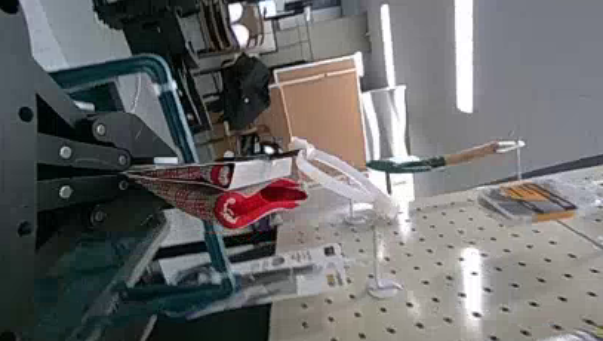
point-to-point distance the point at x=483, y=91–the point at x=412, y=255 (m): 3.34
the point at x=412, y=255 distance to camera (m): 0.43
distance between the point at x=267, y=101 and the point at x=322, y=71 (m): 0.73
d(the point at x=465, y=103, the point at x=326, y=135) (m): 1.56
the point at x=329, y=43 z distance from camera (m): 5.81
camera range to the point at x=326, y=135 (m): 3.90
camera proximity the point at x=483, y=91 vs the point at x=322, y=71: point at x=483, y=91
